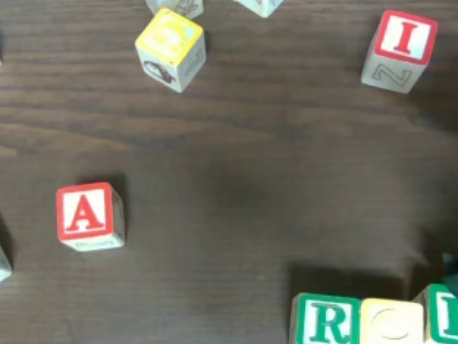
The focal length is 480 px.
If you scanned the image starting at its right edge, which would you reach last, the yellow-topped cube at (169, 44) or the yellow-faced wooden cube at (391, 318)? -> the yellow-topped cube
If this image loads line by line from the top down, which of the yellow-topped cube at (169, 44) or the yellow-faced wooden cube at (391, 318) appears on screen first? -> the yellow-topped cube
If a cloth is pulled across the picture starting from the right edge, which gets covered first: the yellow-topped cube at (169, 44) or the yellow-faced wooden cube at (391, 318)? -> the yellow-faced wooden cube
